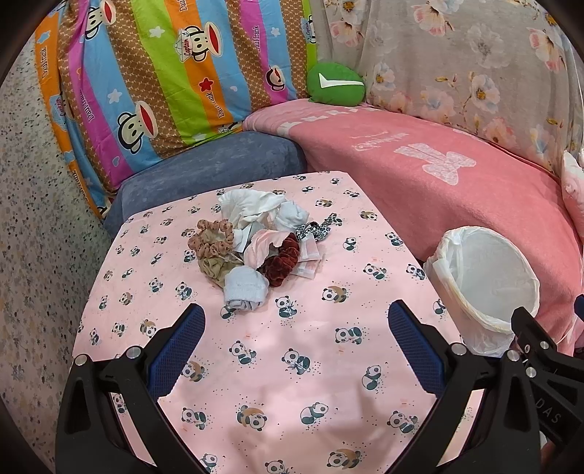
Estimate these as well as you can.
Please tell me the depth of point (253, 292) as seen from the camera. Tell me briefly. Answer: Point (253, 292) sits 29.0 cm from the camera.
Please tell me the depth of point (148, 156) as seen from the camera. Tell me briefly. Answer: Point (148, 156) sits 78.7 cm from the camera.
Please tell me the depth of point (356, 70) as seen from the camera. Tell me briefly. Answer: Point (356, 70) sits 105.9 cm from the camera.
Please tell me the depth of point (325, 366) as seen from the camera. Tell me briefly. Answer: Point (325, 366) sits 23.9 cm from the camera.
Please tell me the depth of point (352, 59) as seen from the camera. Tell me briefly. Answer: Point (352, 59) sits 100.2 cm from the camera.
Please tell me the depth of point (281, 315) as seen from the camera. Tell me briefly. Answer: Point (281, 315) sits 29.8 cm from the camera.
